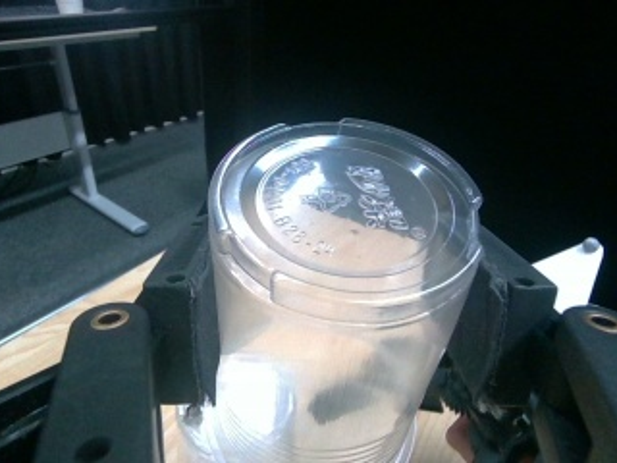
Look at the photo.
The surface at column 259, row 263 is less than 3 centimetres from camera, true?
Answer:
No
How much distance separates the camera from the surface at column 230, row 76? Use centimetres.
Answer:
About 143.8 centimetres
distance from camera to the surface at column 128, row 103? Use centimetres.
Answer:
About 221.4 centimetres
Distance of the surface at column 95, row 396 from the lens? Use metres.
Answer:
About 0.053 metres
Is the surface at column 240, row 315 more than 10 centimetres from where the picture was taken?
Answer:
No
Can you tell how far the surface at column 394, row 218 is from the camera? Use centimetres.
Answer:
About 8.1 centimetres
